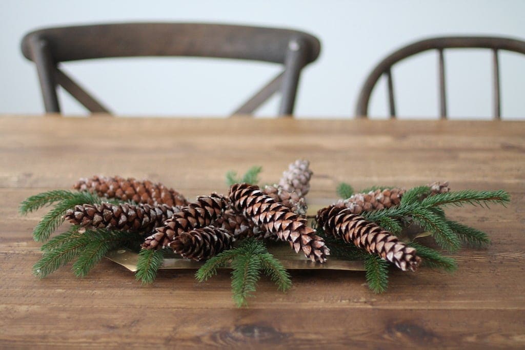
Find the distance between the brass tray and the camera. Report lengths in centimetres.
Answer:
99.4 centimetres
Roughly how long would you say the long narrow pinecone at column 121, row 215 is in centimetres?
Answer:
13.0 centimetres
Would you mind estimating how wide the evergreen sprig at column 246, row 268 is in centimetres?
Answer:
9.4 centimetres
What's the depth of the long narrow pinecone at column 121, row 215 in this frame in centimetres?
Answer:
97.5 centimetres
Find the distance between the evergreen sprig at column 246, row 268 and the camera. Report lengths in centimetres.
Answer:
92.9 centimetres
